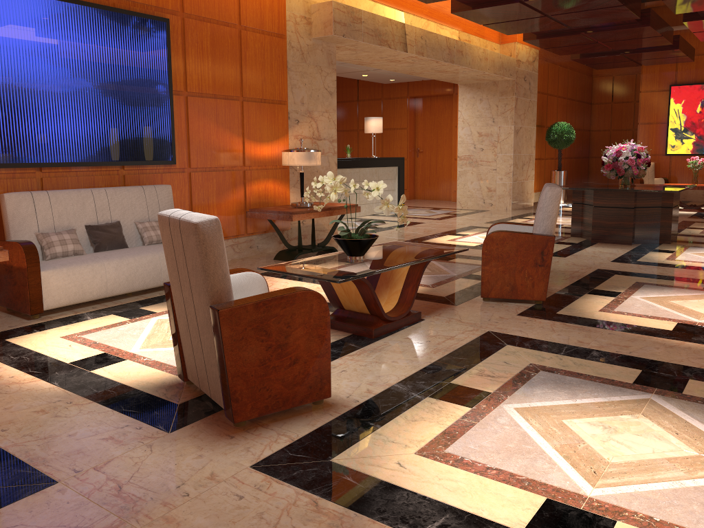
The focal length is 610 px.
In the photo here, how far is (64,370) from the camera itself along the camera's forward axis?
351 cm

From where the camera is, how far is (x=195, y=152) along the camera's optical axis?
6578mm

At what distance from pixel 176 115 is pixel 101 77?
0.91 meters

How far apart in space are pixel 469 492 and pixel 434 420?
0.61 metres

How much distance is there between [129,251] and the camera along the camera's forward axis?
5308 mm

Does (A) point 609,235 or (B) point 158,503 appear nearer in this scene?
(B) point 158,503

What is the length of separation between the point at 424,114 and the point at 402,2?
6.39 metres

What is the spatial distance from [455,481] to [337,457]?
486 mm

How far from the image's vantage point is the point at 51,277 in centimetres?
466

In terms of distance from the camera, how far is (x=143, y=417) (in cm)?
288

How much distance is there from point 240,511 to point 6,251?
120 inches

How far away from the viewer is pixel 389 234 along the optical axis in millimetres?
9373

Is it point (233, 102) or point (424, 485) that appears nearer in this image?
point (424, 485)

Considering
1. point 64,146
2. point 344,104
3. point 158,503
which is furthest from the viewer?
point 344,104

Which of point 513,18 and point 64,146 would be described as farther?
point 513,18

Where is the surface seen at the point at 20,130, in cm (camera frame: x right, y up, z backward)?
(-274, 91, -505)

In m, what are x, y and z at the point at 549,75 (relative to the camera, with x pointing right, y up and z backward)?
(4.95, 4.10, -15.26)

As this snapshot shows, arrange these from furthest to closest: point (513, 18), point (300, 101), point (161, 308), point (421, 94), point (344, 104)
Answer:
point (344, 104)
point (421, 94)
point (513, 18)
point (300, 101)
point (161, 308)

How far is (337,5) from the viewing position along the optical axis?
25.7 feet

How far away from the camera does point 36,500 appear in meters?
2.19

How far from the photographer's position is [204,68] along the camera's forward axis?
21.6 feet

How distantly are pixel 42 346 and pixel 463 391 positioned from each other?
2709 millimetres

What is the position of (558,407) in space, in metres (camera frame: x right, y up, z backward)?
(1.00, -0.81, -2.96)
